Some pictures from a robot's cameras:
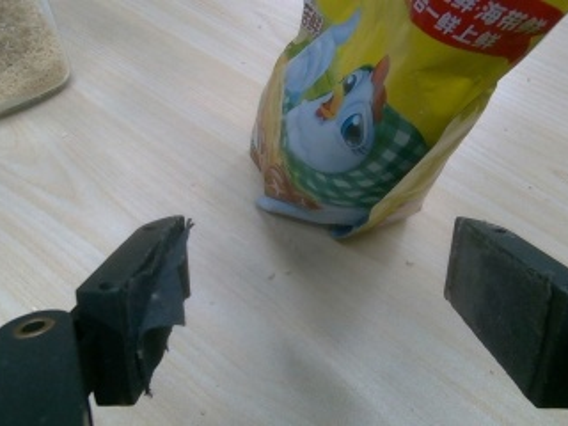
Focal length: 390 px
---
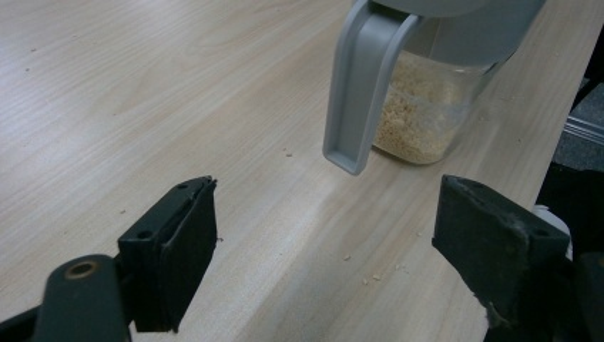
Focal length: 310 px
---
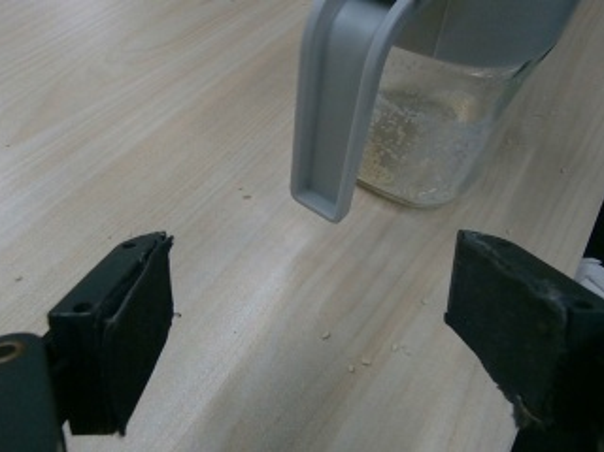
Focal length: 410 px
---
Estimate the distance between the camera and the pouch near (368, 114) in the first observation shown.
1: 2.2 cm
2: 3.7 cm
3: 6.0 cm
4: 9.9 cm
4
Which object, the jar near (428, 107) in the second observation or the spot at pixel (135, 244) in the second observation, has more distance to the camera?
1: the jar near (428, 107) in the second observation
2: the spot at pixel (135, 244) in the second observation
1
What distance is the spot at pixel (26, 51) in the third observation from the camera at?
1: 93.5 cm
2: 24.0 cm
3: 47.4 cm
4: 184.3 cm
2
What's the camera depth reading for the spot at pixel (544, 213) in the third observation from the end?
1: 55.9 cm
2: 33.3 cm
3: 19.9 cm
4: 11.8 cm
3
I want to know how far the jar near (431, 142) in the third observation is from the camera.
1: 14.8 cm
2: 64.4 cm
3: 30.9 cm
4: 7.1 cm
1
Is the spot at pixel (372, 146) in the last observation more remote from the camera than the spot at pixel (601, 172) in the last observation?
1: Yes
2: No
2
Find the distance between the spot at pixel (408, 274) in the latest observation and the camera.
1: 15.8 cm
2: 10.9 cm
1
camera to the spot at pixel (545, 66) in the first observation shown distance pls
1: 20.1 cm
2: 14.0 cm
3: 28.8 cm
3
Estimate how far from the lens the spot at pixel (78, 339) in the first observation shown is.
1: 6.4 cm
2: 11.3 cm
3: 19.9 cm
1
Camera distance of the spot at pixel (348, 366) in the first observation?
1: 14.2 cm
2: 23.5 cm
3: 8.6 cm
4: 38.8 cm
1
